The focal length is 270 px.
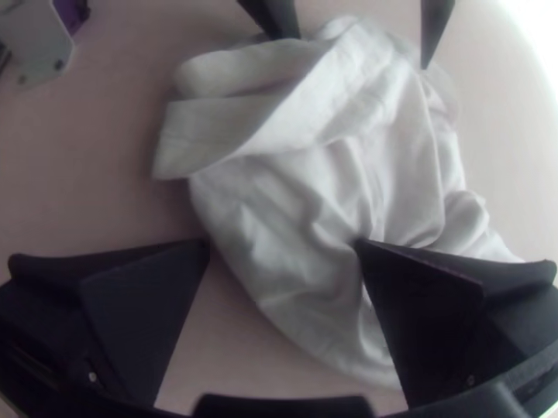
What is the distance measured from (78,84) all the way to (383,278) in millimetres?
191

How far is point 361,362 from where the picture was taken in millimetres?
96

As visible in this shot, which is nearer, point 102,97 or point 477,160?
point 102,97

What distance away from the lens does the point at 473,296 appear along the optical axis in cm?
4.2

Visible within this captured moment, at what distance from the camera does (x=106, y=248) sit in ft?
0.362

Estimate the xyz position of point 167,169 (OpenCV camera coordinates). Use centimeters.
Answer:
(-4.3, -1.4, 9.5)

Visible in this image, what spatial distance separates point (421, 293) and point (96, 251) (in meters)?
0.137

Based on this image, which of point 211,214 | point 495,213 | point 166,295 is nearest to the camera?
point 166,295

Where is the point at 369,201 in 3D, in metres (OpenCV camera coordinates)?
(0.036, -0.002, 0.102)

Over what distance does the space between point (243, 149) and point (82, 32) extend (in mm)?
173

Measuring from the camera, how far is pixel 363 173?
10.0 cm

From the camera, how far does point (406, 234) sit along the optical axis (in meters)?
0.108

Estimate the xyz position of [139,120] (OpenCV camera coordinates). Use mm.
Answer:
(-74, -45, 121)

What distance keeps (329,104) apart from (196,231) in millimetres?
80

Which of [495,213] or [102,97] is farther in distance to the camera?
[495,213]

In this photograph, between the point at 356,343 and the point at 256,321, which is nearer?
the point at 356,343

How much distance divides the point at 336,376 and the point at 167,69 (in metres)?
0.192

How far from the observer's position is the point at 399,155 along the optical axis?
0.355ft

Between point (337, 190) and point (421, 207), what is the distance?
4.4cm

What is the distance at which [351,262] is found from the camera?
0.101 meters

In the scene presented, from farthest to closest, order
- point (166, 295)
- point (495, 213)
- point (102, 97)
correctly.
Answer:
point (495, 213) → point (102, 97) → point (166, 295)

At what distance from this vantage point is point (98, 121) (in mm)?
117

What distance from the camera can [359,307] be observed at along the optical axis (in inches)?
3.86
